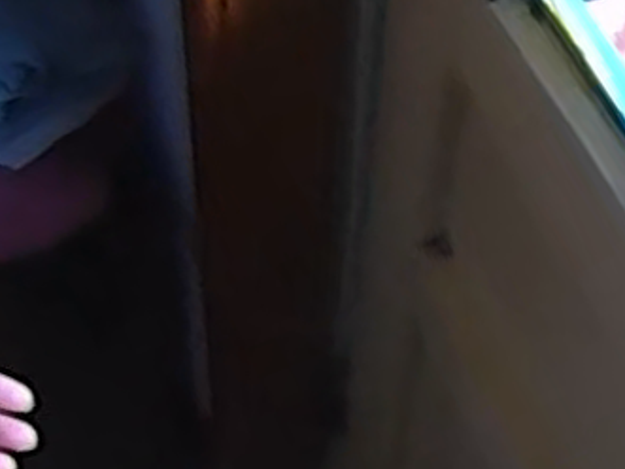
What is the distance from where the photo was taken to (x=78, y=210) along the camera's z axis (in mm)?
1128

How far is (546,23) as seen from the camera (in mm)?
685

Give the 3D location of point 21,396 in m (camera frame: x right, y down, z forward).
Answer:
(-0.153, 0.085, 0.668)

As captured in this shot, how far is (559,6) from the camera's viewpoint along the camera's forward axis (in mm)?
672

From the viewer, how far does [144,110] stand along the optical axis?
1.093m

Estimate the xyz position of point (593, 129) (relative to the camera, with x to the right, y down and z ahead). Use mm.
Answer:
(141, -53, 648)

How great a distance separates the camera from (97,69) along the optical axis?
3.450 ft

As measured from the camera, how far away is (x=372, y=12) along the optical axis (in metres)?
0.901

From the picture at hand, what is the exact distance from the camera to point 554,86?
2.252 feet

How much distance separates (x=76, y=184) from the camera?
3.663 feet

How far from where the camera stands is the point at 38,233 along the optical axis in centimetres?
113.9

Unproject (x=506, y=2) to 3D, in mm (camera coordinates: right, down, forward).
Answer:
(106, -126, 702)
